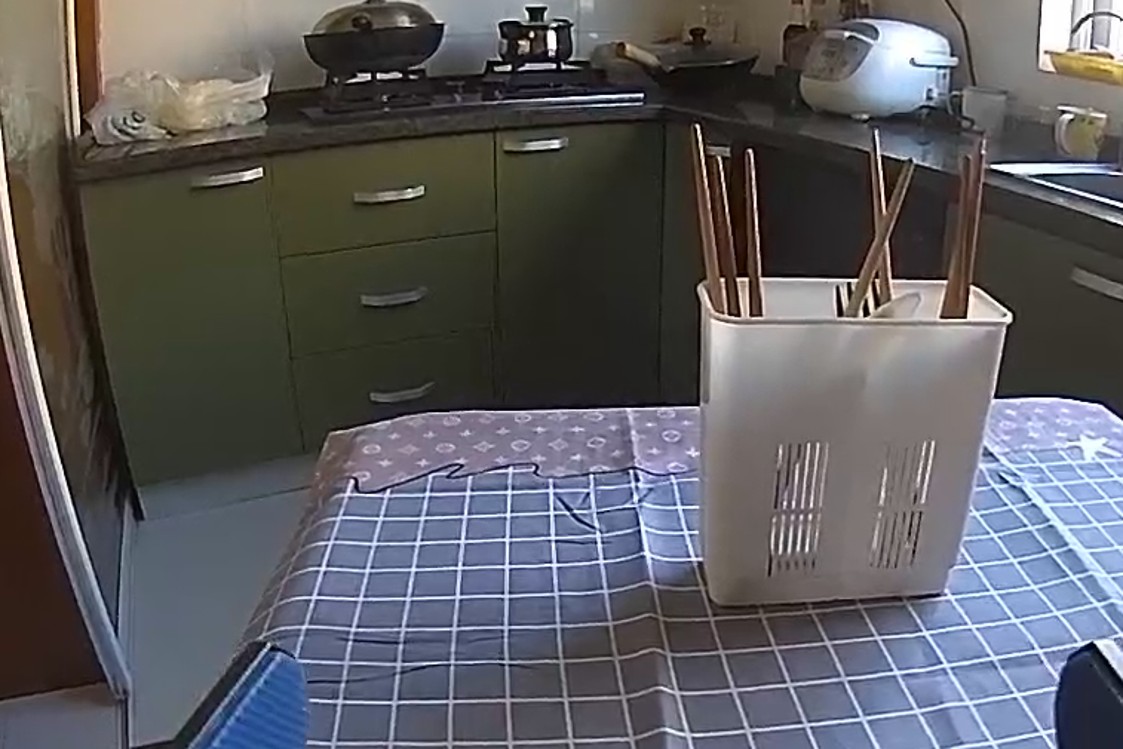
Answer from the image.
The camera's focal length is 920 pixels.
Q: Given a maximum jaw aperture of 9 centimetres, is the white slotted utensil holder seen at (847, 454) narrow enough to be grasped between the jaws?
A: nope
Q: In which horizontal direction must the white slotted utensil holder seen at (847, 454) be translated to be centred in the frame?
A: left
